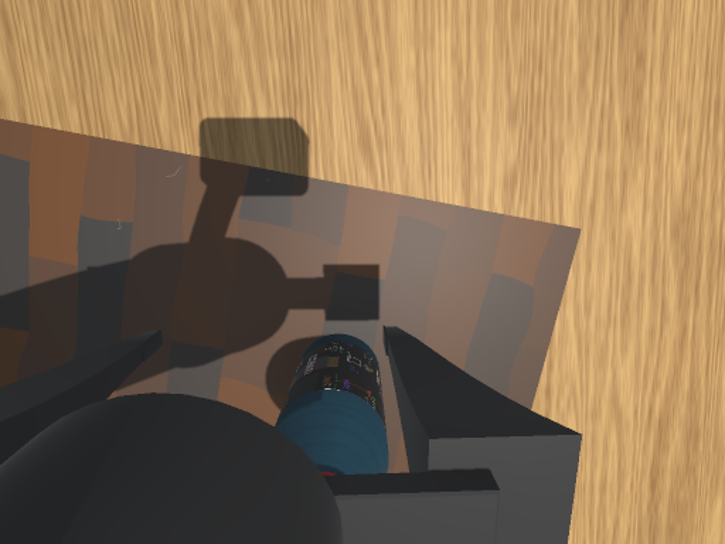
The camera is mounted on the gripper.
Need the closer of the bottle at pixel (337, 407) and the spot at (333, 279) to the camera. Tell me briefly. Answer: The bottle at pixel (337, 407), I think.
Is the spot at (691, 330) less than 7.3 inches from the camera? Answer: No
For this image, determine the depth of the spot at (17, 128). Tell me briefly. Answer: Its depth is about 9.5 inches.
Quick one: the spot at (375, 479) or the spot at (465, 288), which is farther out from the camera? Tell me briefly. Answer: The spot at (465, 288).
Give me the range from the camera to the spot at (543, 169). Tell me briefly. Answer: I'd say 9.7 inches.
Estimate the true distance between the spot at (465, 288) and the spot at (17, 128). Tell me briefly. Answer: That's roughly 11.5 inches.
How far away does the spot at (221, 395) sit from the point where this was shot? Tell me briefly. Answer: Looks like 10.6 inches.
